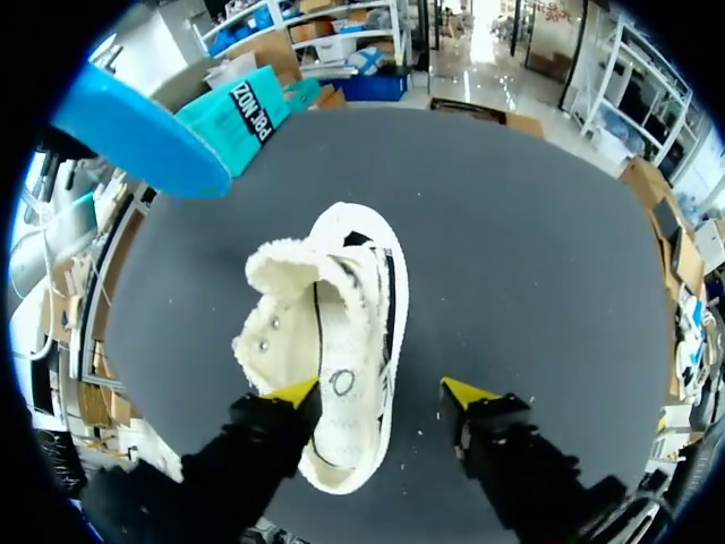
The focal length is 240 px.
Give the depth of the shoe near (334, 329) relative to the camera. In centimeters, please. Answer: The depth is 21.4cm.
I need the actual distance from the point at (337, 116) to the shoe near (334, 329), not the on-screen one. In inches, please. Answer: They're about 16.3in apart.
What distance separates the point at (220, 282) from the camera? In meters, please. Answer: Somewhere near 0.268m.
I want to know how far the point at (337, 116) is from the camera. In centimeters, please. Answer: Around 37.4cm.
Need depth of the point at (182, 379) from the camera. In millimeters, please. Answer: The camera is 228mm from the point at (182, 379).
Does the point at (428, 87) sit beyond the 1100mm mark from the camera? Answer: yes
